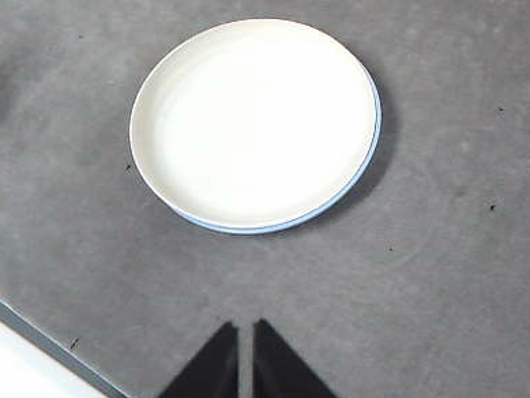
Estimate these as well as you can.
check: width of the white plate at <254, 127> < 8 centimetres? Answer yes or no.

No.

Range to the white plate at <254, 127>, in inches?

20.4 inches.

